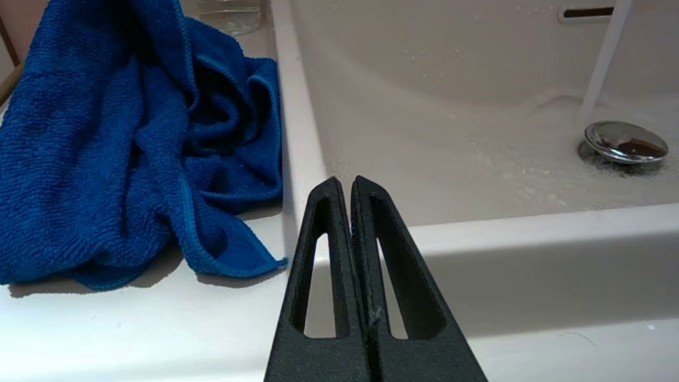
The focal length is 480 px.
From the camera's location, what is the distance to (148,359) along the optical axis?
0.189 meters

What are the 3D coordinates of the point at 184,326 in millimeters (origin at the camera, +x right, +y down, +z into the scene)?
(-68, 59, 203)

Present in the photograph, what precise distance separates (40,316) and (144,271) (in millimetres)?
49

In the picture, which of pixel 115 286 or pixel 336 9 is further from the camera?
pixel 336 9

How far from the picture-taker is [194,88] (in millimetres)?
282

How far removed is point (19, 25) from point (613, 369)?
0.650 m

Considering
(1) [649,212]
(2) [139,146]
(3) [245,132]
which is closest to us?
(1) [649,212]

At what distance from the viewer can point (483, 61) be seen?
0.492 m

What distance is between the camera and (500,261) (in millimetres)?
180

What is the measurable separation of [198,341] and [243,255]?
0.160 feet

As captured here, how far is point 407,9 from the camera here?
18.44 inches

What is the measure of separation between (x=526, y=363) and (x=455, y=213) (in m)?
0.168

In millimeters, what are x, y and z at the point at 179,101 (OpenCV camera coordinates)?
(-95, -53, 280)

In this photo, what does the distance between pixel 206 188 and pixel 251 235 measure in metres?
0.038

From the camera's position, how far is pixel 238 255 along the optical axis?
23.0cm

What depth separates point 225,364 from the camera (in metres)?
0.189

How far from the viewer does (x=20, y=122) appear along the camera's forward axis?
0.208 metres

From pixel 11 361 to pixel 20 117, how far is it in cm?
10.8

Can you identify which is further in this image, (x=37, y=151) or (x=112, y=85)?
(x=112, y=85)

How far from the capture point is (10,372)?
0.182m

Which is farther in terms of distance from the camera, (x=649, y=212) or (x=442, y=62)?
(x=442, y=62)

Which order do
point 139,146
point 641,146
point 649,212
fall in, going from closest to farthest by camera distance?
point 649,212 < point 139,146 < point 641,146

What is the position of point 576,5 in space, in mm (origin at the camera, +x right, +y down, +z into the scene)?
(226, -177, 482)
